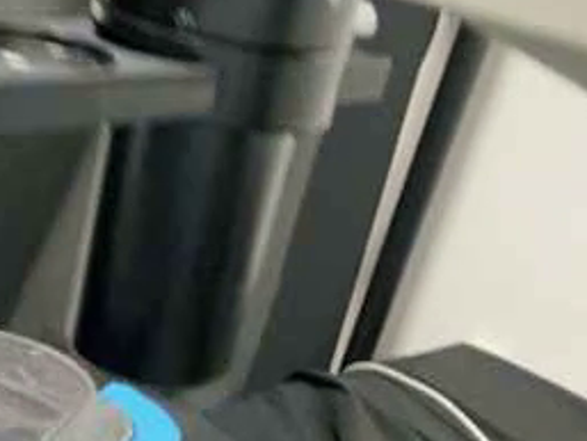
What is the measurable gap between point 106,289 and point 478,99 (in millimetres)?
740

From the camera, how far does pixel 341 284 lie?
1.003 metres

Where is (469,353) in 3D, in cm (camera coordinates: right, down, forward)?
(15.4, 11.8, 94.1)

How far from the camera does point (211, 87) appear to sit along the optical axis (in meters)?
0.215

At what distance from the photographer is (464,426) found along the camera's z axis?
81.2 cm

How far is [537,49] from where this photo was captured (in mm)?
179

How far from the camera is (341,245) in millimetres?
986

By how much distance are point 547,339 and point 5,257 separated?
464 millimetres

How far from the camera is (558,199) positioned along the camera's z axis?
35.61 inches

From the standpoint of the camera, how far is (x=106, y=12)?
22.1cm

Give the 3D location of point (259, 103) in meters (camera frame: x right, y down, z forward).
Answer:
(-0.007, -0.024, 0.221)

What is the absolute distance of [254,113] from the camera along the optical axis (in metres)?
0.222

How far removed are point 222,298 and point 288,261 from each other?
731mm

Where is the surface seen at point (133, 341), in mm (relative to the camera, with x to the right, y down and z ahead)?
(-38, 29, 245)

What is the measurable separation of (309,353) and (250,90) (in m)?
0.824

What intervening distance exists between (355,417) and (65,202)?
279mm

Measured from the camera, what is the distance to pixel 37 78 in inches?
6.86

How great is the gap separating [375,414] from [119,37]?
2.014 feet
